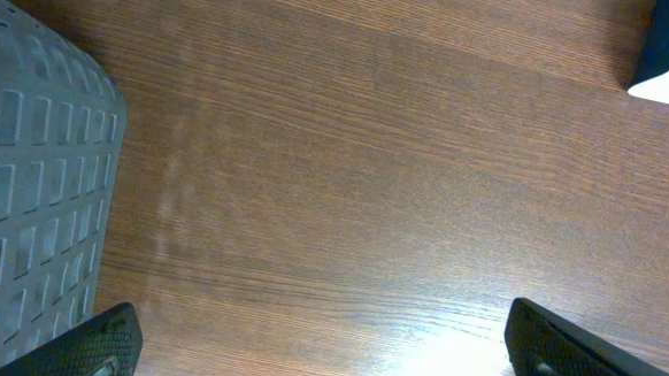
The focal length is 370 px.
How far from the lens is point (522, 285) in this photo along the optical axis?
1.240ft

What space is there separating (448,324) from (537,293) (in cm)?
9.6

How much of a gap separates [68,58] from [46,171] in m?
0.074

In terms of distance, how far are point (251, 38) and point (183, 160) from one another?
125 millimetres

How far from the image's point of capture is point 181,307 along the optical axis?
351 millimetres

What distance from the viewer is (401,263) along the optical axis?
14.37 inches

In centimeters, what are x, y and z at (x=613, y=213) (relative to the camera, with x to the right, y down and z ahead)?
(28.0, 2.5, 37.7)

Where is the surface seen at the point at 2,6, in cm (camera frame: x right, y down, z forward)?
(-16.6, -9.1, 18.2)

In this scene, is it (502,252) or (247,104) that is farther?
(502,252)

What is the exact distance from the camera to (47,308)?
0.242 metres

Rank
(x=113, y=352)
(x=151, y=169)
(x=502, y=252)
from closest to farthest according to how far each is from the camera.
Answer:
1. (x=113, y=352)
2. (x=151, y=169)
3. (x=502, y=252)

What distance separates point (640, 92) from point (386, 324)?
32.9cm

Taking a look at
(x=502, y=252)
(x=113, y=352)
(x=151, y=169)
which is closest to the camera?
(x=113, y=352)

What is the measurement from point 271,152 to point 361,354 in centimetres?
21.8

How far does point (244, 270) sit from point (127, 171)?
140mm

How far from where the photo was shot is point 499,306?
14.89 inches

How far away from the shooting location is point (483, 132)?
0.357m

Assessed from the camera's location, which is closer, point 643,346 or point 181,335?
point 181,335

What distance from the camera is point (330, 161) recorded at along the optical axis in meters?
0.348

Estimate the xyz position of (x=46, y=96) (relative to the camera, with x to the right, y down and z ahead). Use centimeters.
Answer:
(-15.9, -5.1, 20.1)

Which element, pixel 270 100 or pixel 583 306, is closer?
pixel 270 100

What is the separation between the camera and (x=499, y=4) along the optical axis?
34.4 cm

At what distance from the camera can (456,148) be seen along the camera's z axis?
35.7cm
